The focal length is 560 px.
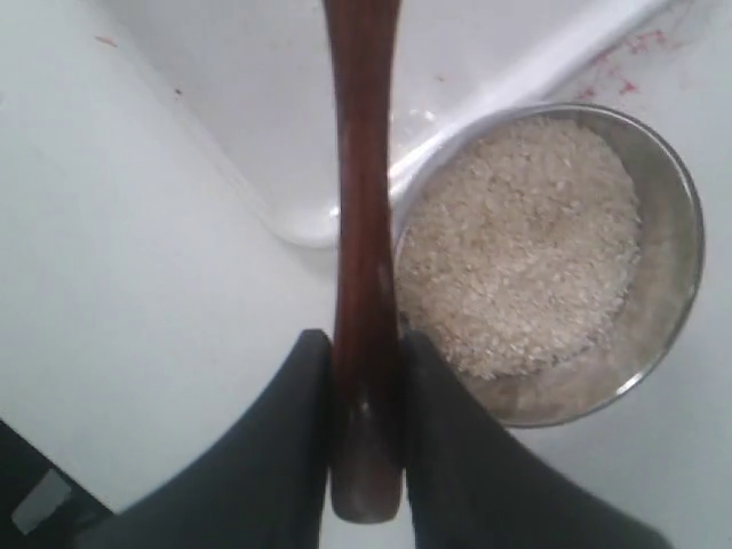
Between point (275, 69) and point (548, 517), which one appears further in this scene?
point (275, 69)

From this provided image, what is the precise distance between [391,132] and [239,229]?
0.086 meters

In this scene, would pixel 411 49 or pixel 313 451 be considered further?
pixel 411 49

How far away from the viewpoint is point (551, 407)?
26.3 centimetres

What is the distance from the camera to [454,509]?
0.062 meters

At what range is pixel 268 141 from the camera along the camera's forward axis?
259mm

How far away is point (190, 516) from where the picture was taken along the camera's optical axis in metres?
0.061

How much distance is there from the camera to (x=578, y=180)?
249mm

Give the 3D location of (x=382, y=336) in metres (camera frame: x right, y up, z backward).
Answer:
(0.003, -0.017, -0.105)

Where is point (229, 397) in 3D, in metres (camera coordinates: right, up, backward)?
(-0.067, -0.074, -0.281)

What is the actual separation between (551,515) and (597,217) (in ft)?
0.727

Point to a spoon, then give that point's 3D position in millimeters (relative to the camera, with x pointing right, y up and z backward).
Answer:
(364,172), at (0, 14, -102)

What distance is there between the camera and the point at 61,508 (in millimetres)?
283

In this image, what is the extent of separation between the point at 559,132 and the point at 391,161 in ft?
0.252

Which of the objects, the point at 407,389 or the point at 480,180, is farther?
the point at 480,180

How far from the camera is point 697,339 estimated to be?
0.334m

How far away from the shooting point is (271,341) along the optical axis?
279 millimetres

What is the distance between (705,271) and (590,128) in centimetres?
14.8
